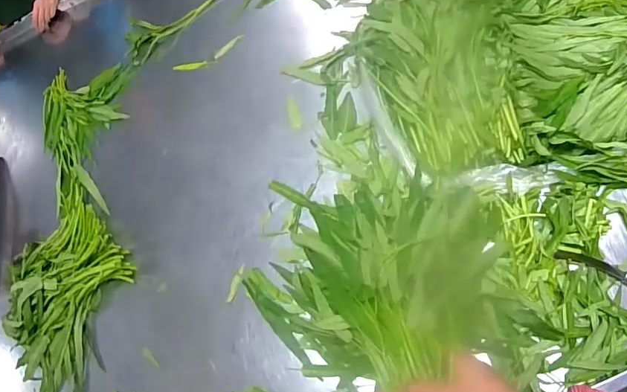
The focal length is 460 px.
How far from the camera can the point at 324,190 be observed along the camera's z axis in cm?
71.1

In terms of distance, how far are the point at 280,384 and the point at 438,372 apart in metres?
0.265

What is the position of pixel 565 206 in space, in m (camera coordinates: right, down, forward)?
(0.351, 0.023, 0.578)

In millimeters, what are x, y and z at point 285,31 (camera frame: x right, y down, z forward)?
(-65, -313, 857)

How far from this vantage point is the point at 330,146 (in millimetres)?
739

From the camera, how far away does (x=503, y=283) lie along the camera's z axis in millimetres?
551

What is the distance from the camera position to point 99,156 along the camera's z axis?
869 mm

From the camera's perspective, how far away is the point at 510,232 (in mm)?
578

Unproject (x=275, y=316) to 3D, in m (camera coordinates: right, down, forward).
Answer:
(-0.064, 0.176, 0.660)

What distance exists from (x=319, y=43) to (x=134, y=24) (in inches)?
19.37

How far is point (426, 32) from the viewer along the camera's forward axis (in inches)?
25.42

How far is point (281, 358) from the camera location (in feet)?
2.096

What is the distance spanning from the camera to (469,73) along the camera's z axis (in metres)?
0.598

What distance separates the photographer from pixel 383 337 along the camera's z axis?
507 mm

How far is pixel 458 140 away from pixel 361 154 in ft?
0.527

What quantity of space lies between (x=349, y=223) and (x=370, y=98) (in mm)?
208
